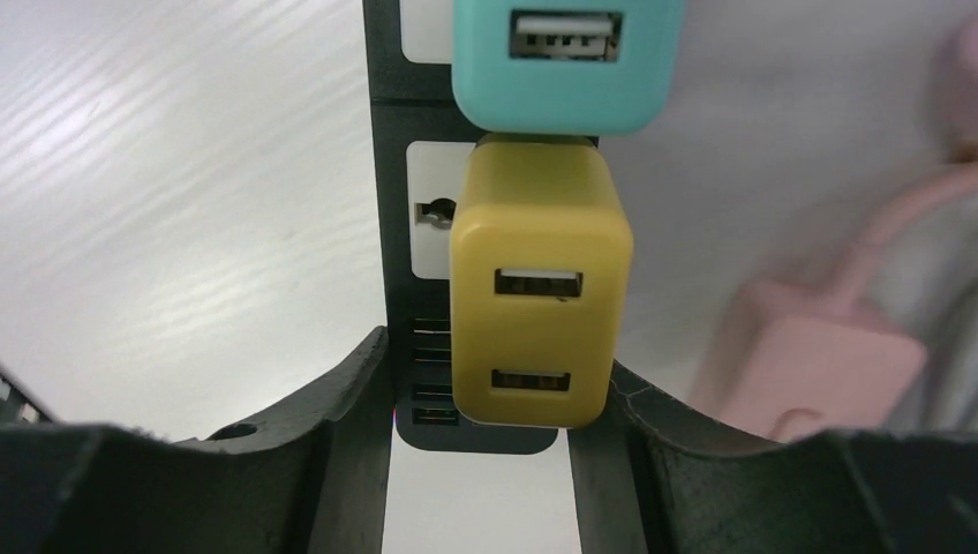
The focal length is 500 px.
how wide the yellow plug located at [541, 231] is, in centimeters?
approximately 2.6 cm
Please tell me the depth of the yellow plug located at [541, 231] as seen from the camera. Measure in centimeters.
approximately 6.9 cm
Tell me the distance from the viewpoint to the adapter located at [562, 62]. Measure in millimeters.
approximately 65 mm
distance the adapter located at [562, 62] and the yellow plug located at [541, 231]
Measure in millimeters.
approximately 22 mm
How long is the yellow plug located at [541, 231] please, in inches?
approximately 1.9 in
